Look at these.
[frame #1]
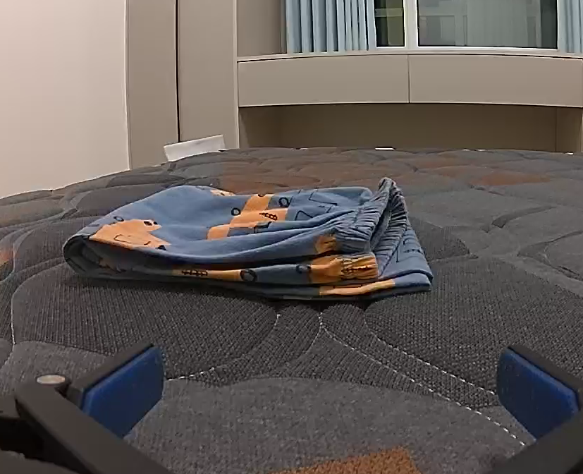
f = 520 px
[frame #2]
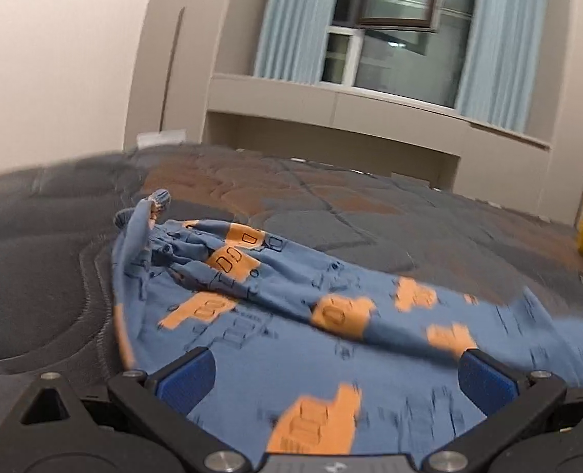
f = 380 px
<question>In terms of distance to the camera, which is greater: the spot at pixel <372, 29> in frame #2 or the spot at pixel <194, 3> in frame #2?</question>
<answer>spot at pixel <372, 29> in frame #2</answer>
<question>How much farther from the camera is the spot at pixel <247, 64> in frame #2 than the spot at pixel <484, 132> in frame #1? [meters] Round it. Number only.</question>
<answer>0.3</answer>
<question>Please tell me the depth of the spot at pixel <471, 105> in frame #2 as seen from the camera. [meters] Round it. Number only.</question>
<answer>2.0</answer>
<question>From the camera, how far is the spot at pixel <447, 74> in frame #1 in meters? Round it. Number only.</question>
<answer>1.8</answer>
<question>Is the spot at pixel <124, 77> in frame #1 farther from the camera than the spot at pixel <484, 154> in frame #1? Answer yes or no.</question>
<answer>Yes</answer>
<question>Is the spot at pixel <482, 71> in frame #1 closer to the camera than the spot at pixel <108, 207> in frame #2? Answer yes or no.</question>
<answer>No</answer>
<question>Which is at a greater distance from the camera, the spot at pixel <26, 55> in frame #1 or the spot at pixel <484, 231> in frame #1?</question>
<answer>spot at pixel <26, 55> in frame #1</answer>
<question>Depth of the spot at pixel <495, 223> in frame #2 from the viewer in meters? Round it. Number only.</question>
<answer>0.9</answer>
